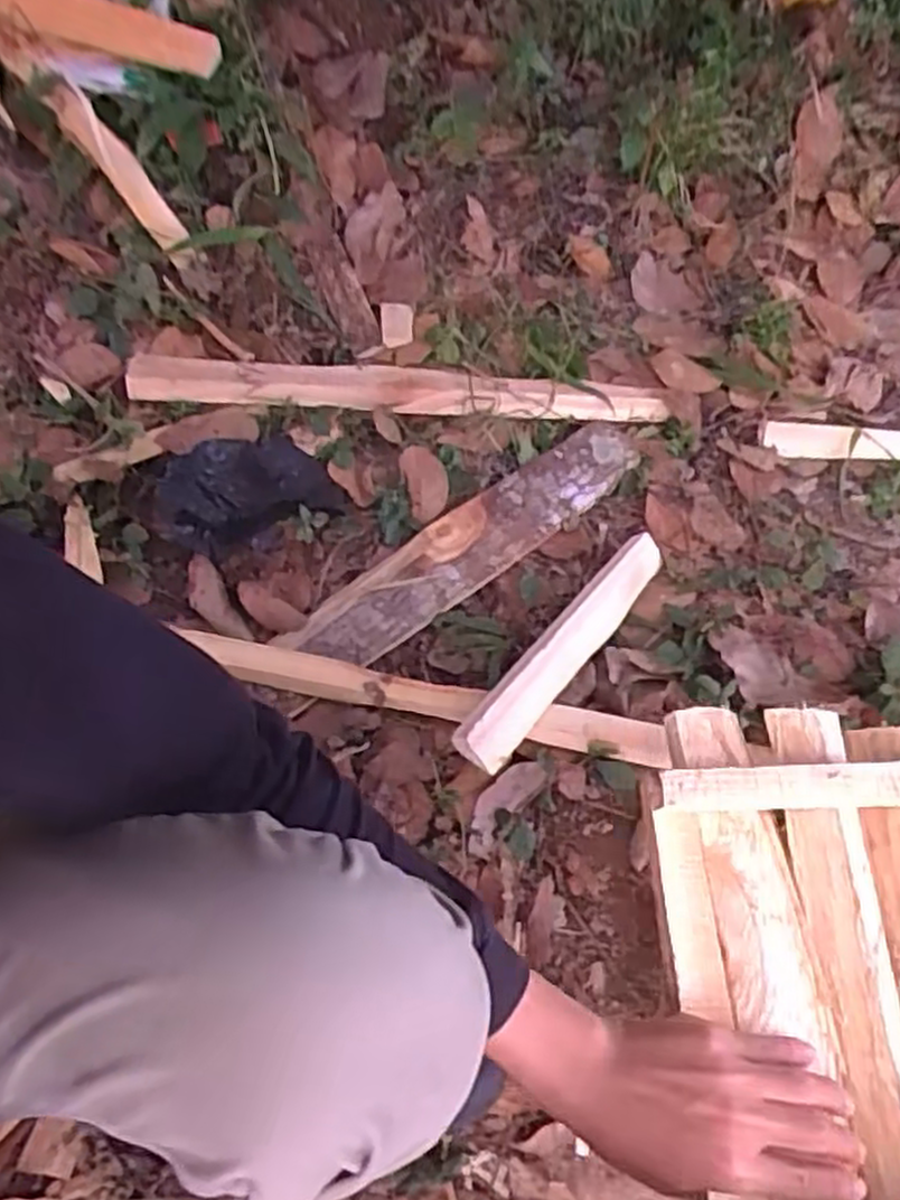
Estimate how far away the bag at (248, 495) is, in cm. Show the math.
Endpoints: (154, 523), (323, 464)
Actual span ~ 19.7 cm
Span in pixels = sqrt((323 - 154)**2 + (523 - 464)**2) = 179 px
Focal length ~ 860 px
Distance from the camera = focal length * actual span / span in pixels = 860 * 19.7 / 179 = 94.6 cm
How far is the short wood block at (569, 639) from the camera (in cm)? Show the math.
Endpoints: (657, 546), (467, 760)
Actual span ~ 30.0 cm
Span in pixels = sqrt((657 - 467)**2 + (760 - 546)**2) = 286 px
Distance from the camera = focal length * actual span / span in pixels = 860 * 30.0 / 286 = 90.2 cm
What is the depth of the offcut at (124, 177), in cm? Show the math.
Endpoints: (52, 87), (181, 243)
Actual span ~ 25.2 cm
Span in pixels = sqrt((181 - 52)**2 + (243 - 87)**2) = 202 px
Distance from the camera = focal length * actual span / span in pixels = 860 * 25.2 / 202 = 107.3 cm
